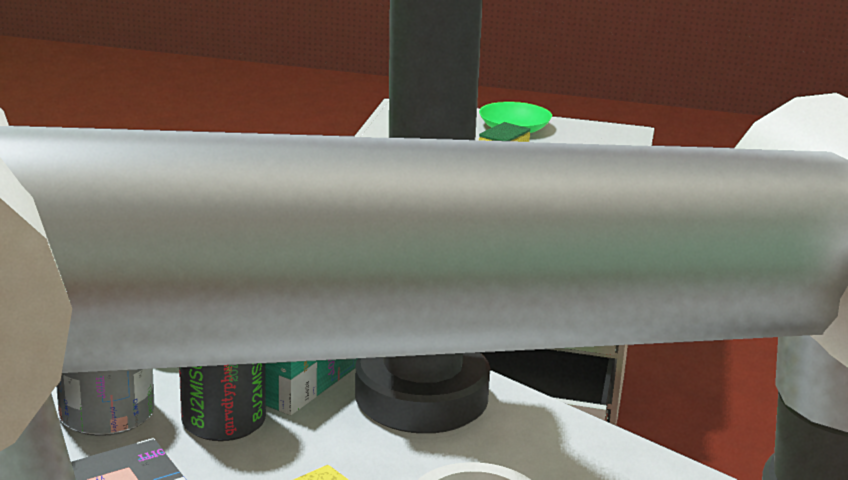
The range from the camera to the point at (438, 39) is 34.9 inches.
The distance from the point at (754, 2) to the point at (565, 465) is 133.5 inches.
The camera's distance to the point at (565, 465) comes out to 39.0 inches.
